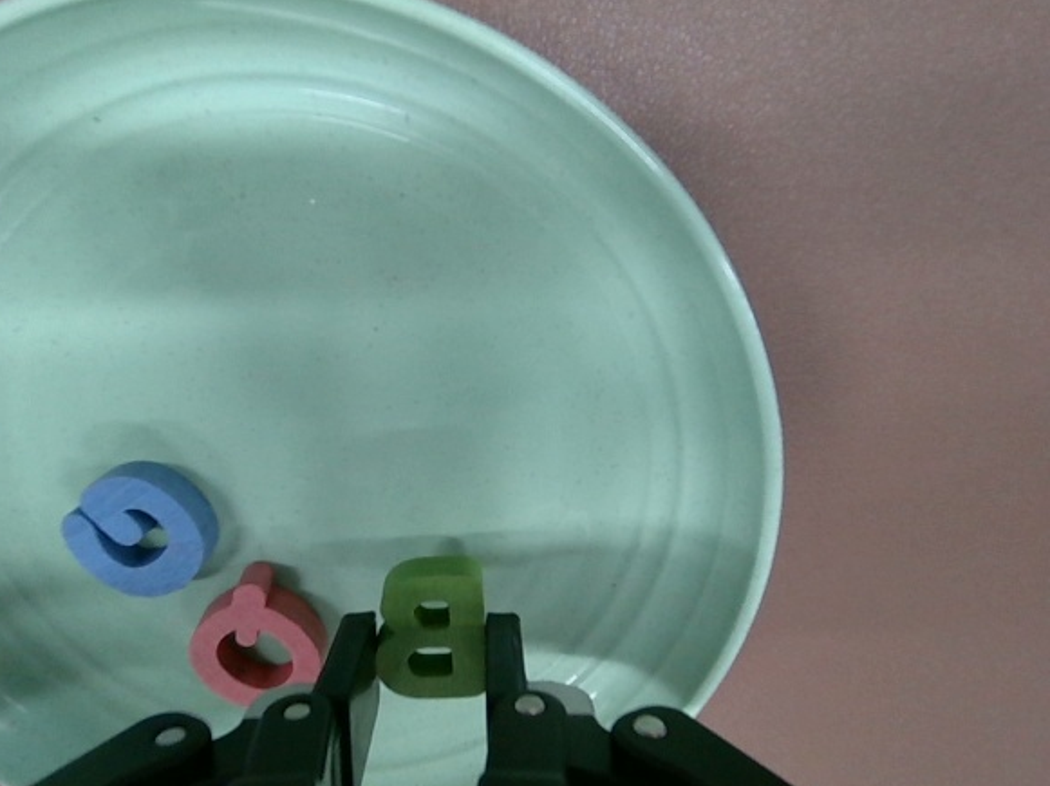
Would a person facing the camera need to reach to their right to get the blue letter located at 143,530?

yes

Would the blue letter located at 143,530 sit on the right once the photo is rotated through 180 degrees?

yes

